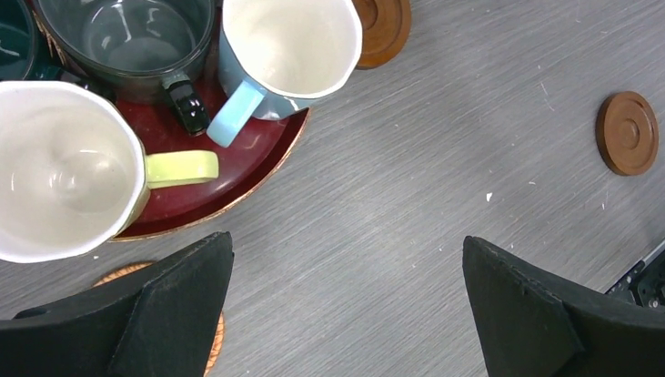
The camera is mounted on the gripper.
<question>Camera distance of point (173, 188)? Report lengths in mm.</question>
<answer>307</answer>
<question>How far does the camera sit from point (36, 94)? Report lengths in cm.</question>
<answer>19.3</answer>
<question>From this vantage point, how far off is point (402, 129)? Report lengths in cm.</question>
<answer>38.1</answer>
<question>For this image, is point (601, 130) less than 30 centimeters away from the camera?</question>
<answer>No.</answer>
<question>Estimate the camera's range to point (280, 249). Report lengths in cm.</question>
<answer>33.6</answer>
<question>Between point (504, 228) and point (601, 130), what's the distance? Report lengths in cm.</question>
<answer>19.3</answer>
